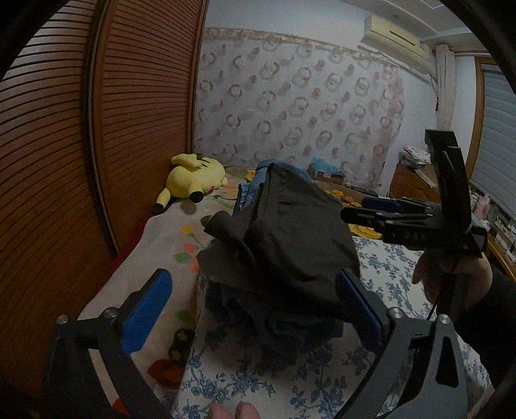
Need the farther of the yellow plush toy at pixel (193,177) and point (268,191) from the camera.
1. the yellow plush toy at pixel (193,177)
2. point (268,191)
1
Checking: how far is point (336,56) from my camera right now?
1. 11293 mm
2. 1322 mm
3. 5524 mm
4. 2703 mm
2
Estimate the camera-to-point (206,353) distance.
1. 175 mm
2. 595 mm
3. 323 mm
1
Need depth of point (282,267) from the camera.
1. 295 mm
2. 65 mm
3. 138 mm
3
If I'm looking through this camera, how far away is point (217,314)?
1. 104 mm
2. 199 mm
2
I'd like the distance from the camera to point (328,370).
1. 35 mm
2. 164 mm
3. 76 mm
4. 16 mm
2
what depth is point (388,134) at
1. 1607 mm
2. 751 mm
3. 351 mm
1
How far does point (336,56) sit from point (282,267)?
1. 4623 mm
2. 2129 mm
2
